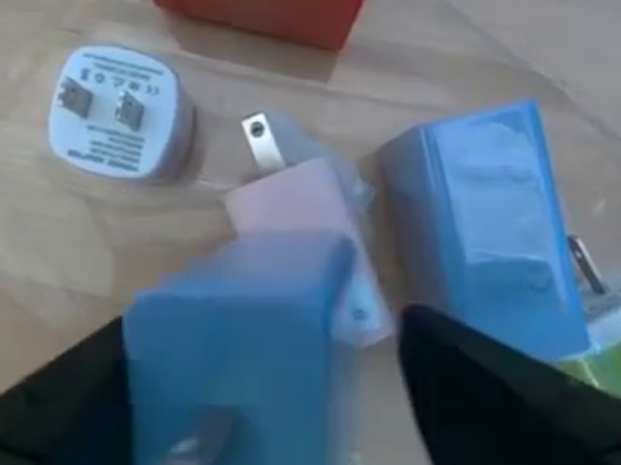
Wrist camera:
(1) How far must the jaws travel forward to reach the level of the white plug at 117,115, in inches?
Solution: 1.7in along the approach axis.
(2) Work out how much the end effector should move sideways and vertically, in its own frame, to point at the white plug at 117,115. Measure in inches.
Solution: You'd move 1.4in to the left and 1.3in up.
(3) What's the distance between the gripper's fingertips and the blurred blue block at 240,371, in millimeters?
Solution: 32mm, roughly.
